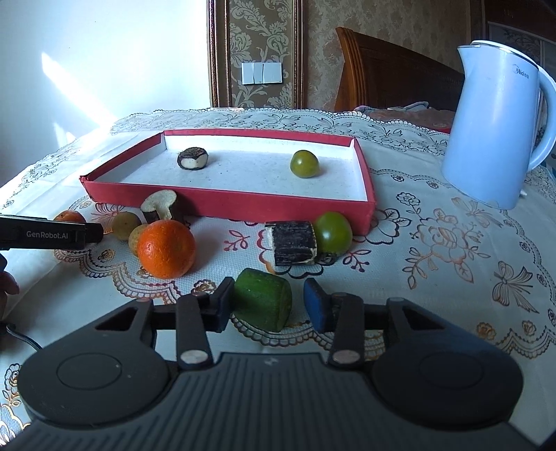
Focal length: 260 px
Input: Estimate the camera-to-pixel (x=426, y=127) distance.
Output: 1.001 m or so.
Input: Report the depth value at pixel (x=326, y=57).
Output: It's roughly 1.040 m from the lens.
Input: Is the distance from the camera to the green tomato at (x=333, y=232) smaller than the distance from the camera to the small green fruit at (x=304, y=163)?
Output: Yep.
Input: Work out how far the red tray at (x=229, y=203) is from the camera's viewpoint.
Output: The depth is 0.224 m.
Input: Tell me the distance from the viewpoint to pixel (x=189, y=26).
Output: Looks like 0.711 m.
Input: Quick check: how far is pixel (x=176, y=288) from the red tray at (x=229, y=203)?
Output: Looks like 0.087 m.
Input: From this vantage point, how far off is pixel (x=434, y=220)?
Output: 0.236 m from the camera.
